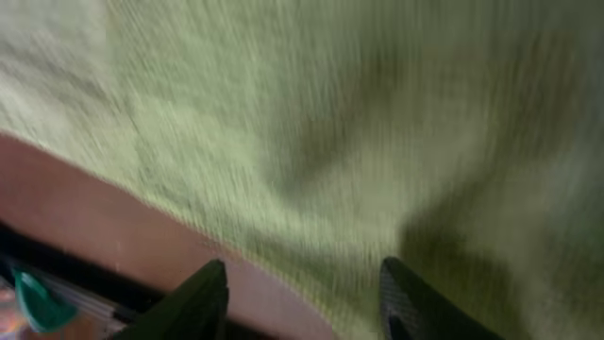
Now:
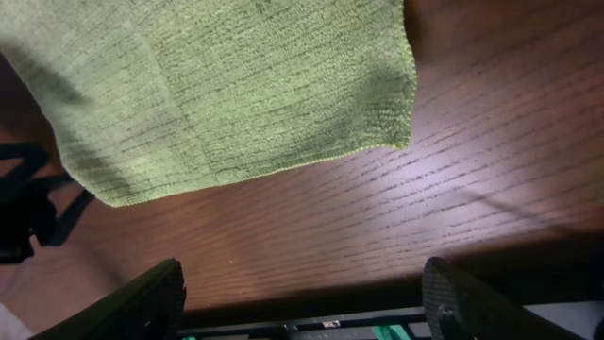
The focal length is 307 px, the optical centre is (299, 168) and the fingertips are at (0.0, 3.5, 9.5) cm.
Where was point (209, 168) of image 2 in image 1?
[136, 172]
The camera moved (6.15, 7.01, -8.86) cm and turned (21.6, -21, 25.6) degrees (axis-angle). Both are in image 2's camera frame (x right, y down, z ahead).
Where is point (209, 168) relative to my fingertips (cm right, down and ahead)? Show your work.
Same point in image 1: (136, 172)
Lens distortion: small
With the camera's turn undone = (136, 172) rotated by (-21.6, 21, -25.6) degrees = (292, 332)
Shift in y = 332 − 168 = 164 px
Pixels from centre = 332 − 168 = 164 px
Depth = (focal length × move down − pixels from centre × move ahead) ÷ shift = (307 × 7.01 − 164 × (-8.86)) ÷ 164 = (2152.07 − (-1453.04)) ÷ 164 = 3605.11 ÷ 164 = 22.0 cm
Right of the camera = (x − centre x) × depth ÷ focal length = (209 − 299) × 22.0 ÷ 307 = -6.4 cm
Down from the camera = (y − centre y) × depth ÷ focal length = (168 − 168) × 22.0 ÷ 307 = 0.0 cm
From the fingertips = (right, down, depth) − fingertips = (-6.4, 0.0, 22.0) − (0.0, 3.5, 9.5) = (-6.4, -3.5, 12.5) cm
Between the fingers? no
